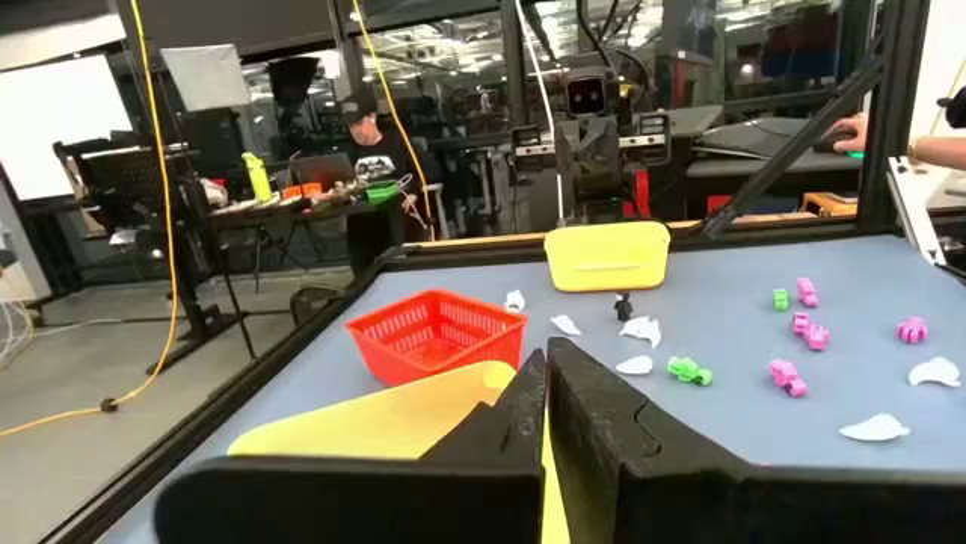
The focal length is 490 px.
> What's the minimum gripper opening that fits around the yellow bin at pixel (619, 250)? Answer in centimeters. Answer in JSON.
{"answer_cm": 14.6}
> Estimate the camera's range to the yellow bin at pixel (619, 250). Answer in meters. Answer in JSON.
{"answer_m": 0.667}
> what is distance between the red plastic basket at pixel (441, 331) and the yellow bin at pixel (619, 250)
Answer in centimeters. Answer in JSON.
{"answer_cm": 28.0}
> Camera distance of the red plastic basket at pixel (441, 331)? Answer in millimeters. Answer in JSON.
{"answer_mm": 542}
